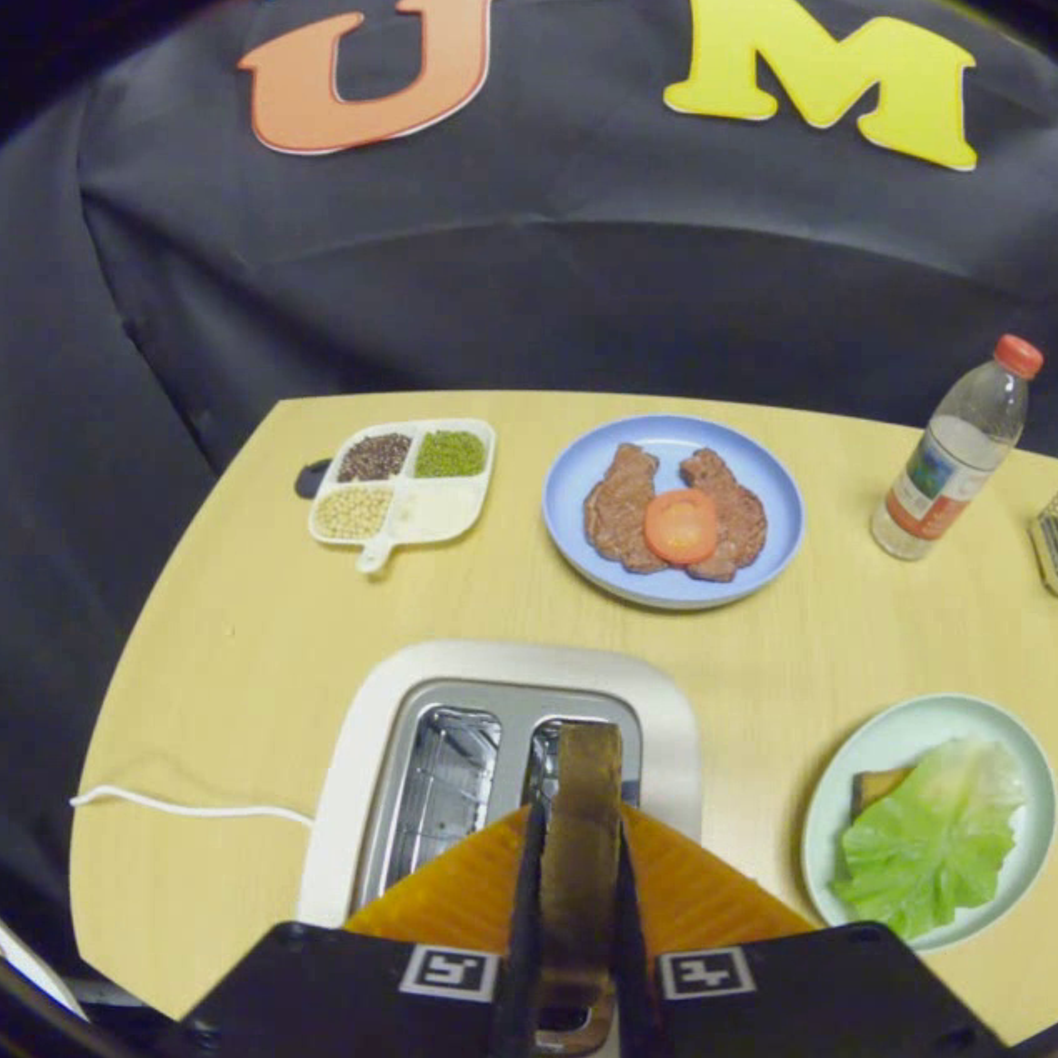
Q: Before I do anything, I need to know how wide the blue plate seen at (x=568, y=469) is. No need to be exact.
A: 21 centimetres
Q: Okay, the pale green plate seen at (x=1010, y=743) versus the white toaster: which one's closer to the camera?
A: The white toaster
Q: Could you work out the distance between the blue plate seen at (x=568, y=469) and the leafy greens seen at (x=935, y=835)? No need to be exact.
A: 42 centimetres
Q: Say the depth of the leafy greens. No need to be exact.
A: 23 centimetres
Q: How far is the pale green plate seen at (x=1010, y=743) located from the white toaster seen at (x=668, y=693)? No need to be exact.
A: 31 centimetres
